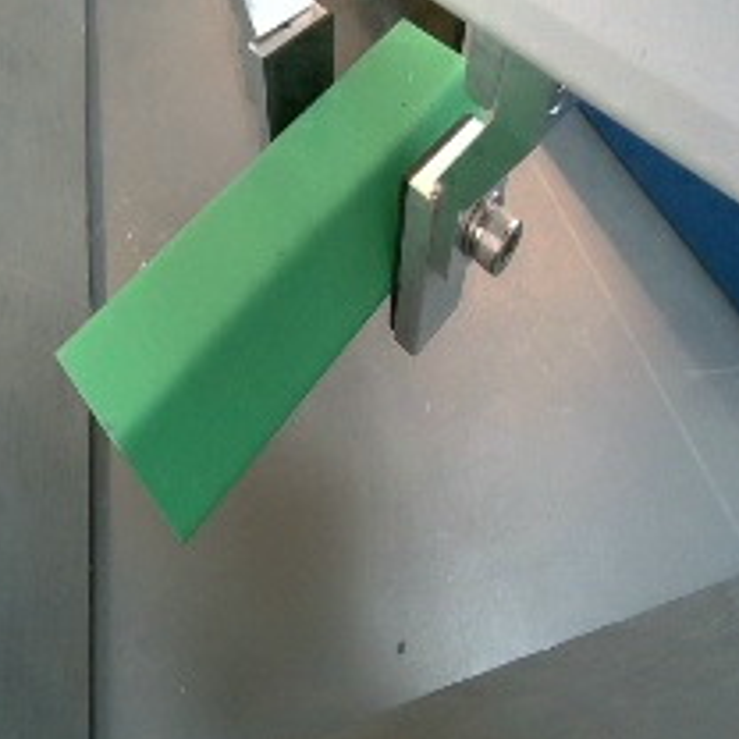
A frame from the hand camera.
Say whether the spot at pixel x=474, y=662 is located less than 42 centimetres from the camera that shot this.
yep
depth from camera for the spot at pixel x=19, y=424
19.8 centimetres
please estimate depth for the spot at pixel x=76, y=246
25.8 centimetres
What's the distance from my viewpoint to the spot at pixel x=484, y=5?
7.3 centimetres
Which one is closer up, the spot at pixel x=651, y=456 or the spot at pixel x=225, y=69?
the spot at pixel x=651, y=456
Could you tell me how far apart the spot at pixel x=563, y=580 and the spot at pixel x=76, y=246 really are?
24.4 centimetres
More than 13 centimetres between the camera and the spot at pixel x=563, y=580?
yep
